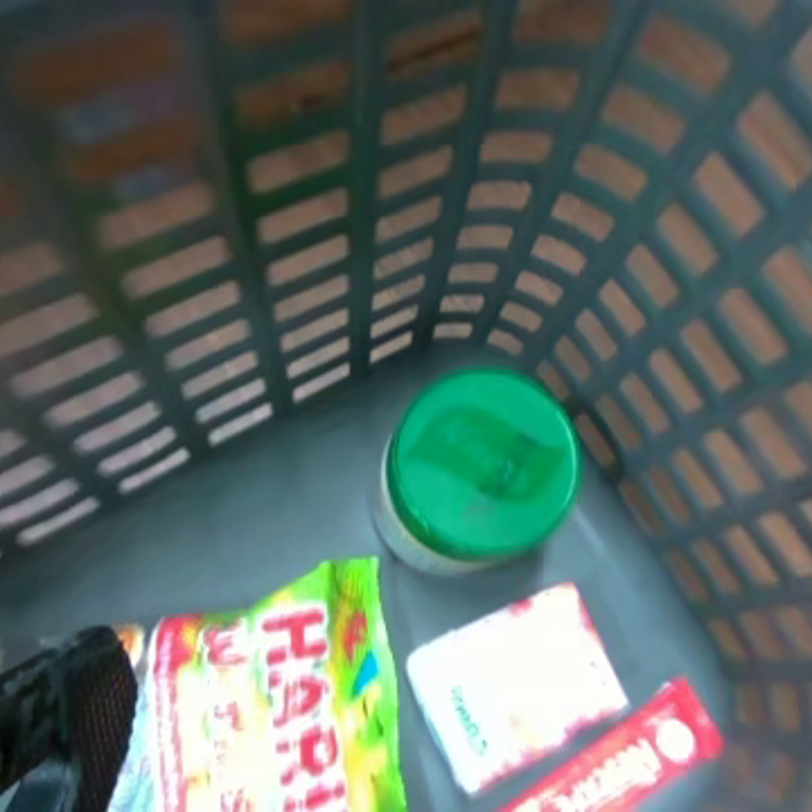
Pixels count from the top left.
Would moving the gripper leftward in the image take it from the red bar at pixel (632, 756) toward the green-capped bottle at pixel (479, 461)?
=> yes
If the image is cropped to the columns between its left edge and the red bar at pixel (632, 756)'s center, is the green-capped bottle at pixel (479, 461)'s center inside the crop?
=> yes
Measuring distance in pixels from the image's bottom edge, which of the green-capped bottle at pixel (479, 461) or the white packet at pixel (513, 675) is farther?
=> the green-capped bottle
Scrolling through this picture from its upper end, which of the green-capped bottle at pixel (479, 461) or the white packet at pixel (513, 675) do you come across first?
=> the green-capped bottle
